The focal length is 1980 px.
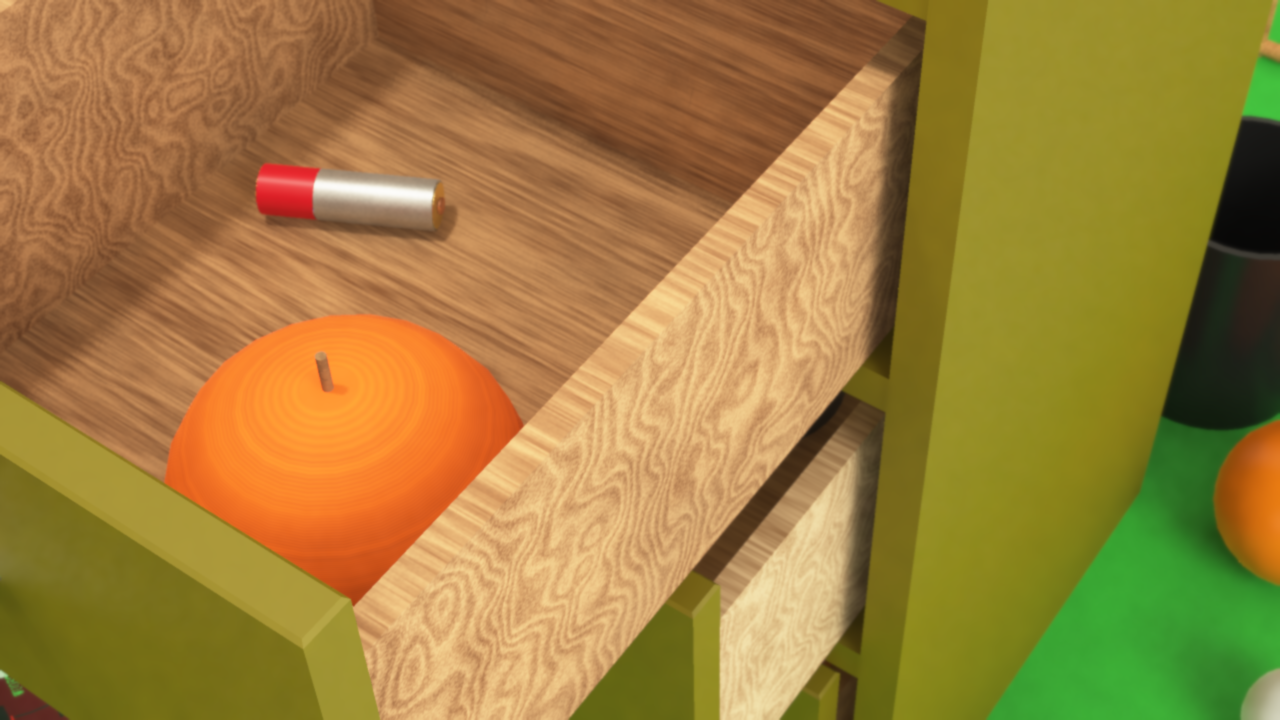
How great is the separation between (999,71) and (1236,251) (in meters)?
0.37

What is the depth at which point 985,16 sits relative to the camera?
0.41 metres

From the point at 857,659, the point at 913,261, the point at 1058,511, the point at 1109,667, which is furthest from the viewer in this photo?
the point at 1109,667

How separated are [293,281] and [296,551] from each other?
0.492 ft

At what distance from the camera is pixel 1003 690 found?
0.77 meters

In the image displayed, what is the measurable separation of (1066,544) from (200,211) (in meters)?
0.36

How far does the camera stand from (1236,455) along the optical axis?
781 mm

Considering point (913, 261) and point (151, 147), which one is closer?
point (913, 261)

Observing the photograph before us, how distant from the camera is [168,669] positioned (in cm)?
38.0

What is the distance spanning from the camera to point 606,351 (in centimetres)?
39.6

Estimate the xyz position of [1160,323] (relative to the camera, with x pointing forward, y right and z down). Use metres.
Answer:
(0.709, 0.186, -0.013)

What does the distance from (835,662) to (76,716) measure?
0.26 meters

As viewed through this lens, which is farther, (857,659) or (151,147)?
(857,659)

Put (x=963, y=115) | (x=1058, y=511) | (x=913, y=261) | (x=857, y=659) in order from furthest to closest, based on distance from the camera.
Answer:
(x=1058, y=511) → (x=857, y=659) → (x=913, y=261) → (x=963, y=115)

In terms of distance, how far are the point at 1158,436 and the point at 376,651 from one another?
0.56 meters

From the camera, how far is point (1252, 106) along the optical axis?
3.225 feet

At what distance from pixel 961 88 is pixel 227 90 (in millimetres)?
224

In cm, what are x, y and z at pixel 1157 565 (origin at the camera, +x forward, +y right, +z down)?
(80.6, 21.0, 8.4)

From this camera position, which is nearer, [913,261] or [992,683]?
[913,261]

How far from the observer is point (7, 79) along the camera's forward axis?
48.2cm

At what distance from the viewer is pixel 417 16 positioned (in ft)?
1.92

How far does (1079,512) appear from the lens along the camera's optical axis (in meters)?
0.74

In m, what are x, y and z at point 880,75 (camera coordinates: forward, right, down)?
(0.447, 0.054, -0.064)
